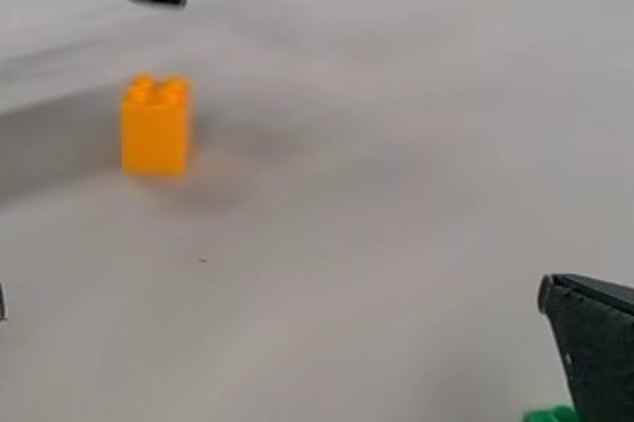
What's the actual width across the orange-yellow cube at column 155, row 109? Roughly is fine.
Around 3 cm.

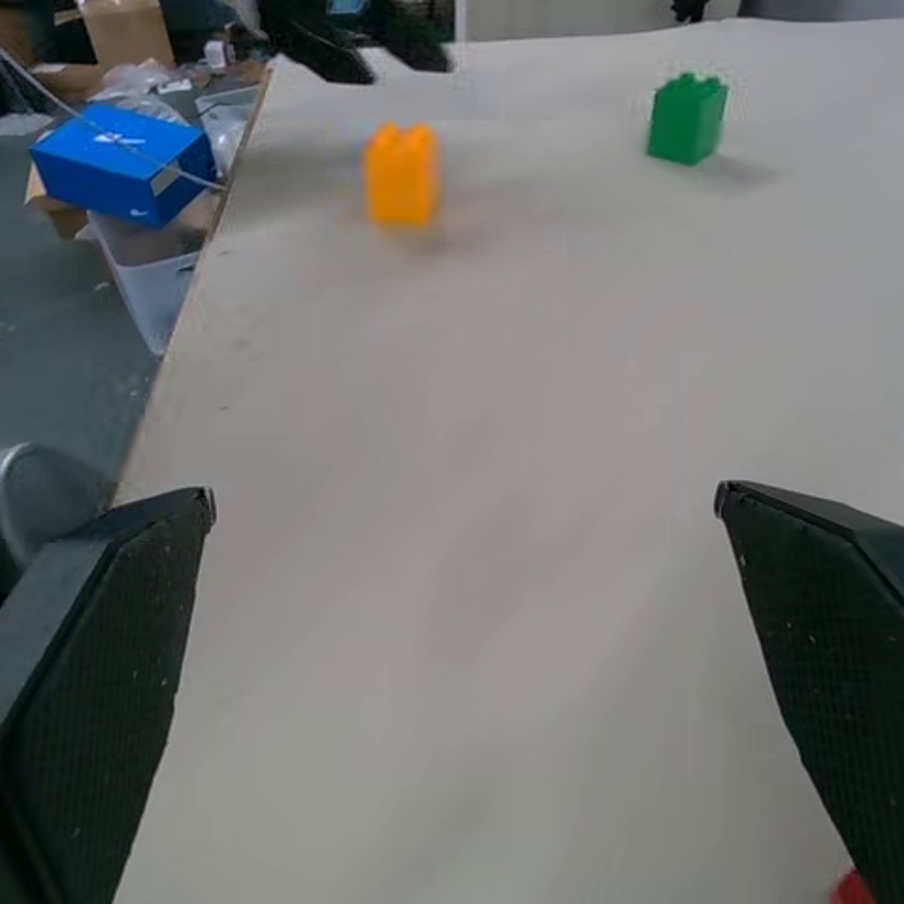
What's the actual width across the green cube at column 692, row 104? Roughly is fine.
Around 4 cm.

